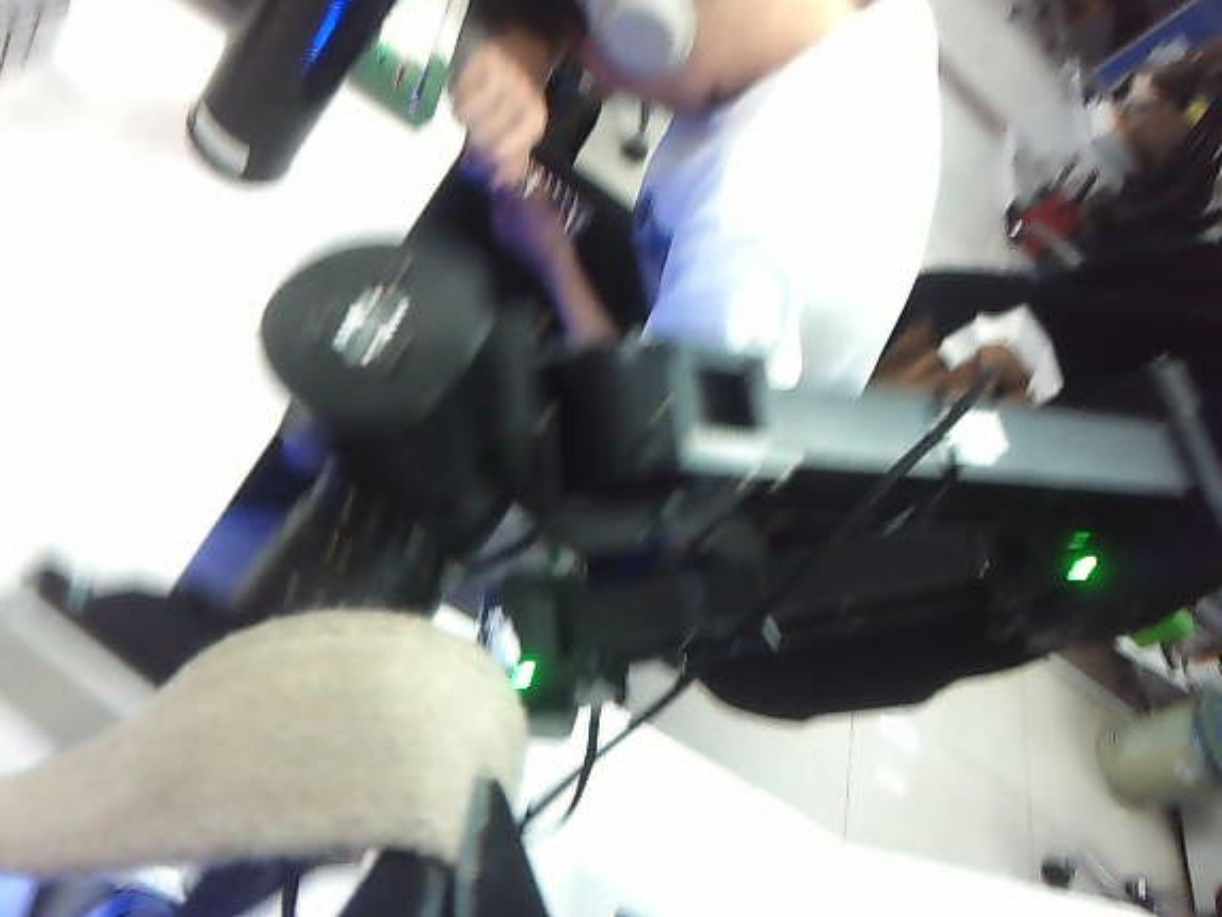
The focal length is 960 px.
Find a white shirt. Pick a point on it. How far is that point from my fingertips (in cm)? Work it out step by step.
Where the fingertips would meet: at (463, 795), depth ≈ 9.5 cm
White shirt: at (783, 214), depth ≈ 80.0 cm
Forward = object depth - fingertip depth = 80.0 - 9.5 = 70.5 cm
Right of the fingertips ≈ 19.6 cm
Down from the fingertips ≈ -19.8 cm
Straight-line distance = sqrt(forward^2 + right^2 + down^2) = sqrt(70.5^2 + 19.6^2 + (-19.8)^2) = 75.8 cm
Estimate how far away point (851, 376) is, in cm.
101.9
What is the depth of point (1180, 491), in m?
0.39
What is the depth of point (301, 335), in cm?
26.0
